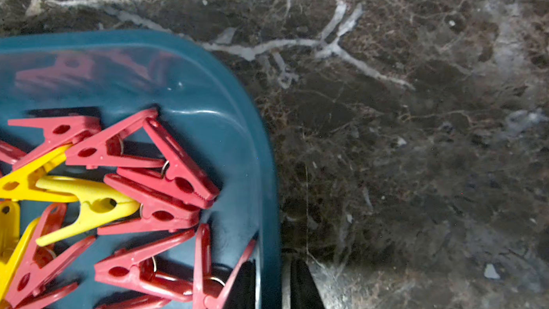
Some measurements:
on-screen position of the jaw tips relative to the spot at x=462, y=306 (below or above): above
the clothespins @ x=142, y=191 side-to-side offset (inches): 3 left
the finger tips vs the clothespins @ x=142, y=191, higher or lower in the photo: lower
